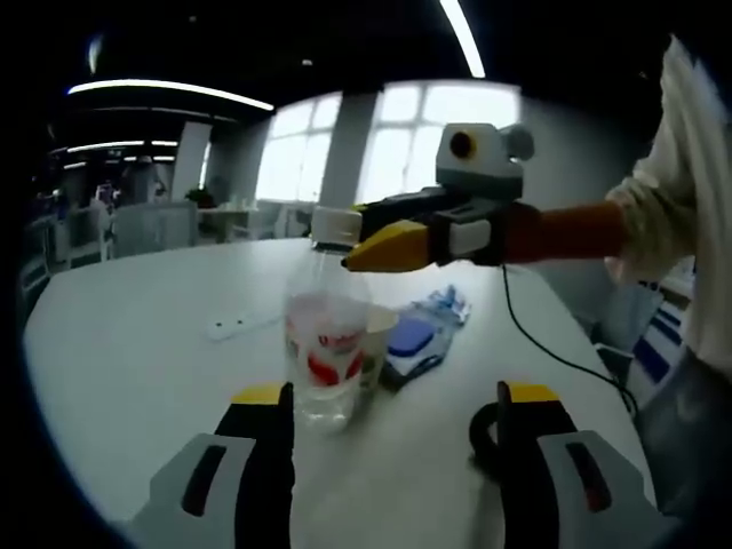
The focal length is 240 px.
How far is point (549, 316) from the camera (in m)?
0.606
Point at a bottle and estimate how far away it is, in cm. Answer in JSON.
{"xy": [326, 303], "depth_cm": 14.0}
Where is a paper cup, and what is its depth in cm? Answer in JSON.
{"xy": [382, 319], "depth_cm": 23.8}
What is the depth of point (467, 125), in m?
0.164
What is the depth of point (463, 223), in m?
0.151
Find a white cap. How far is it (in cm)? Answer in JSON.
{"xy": [336, 225], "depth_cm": 14.0}
